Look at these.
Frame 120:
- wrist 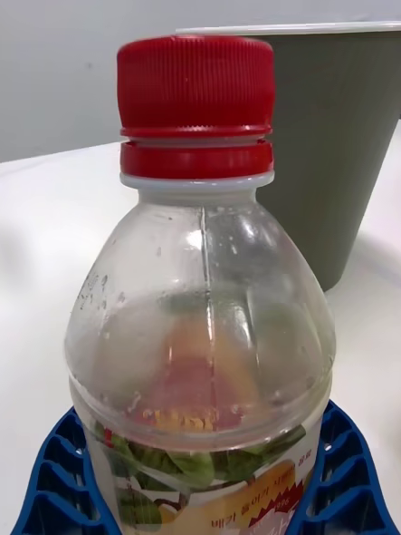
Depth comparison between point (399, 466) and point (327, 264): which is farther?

point (327, 264)

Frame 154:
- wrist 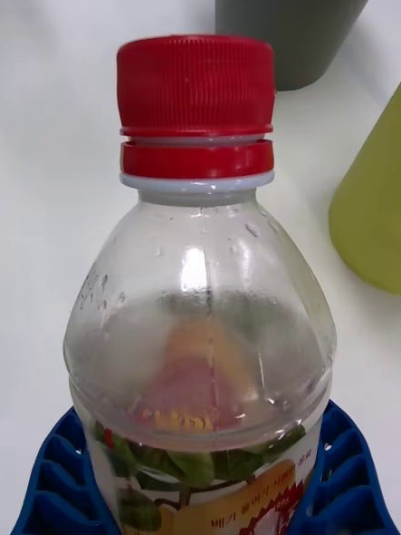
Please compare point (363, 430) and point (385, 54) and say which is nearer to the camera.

point (363, 430)

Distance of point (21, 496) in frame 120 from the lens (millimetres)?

~211 mm

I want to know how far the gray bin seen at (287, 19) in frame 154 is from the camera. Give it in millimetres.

~356 mm

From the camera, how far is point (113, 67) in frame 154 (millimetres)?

~444 mm

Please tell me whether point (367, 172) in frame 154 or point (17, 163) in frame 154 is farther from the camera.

point (17, 163) in frame 154

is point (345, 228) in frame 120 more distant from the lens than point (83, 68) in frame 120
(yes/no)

no

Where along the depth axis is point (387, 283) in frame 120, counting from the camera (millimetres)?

~378 mm

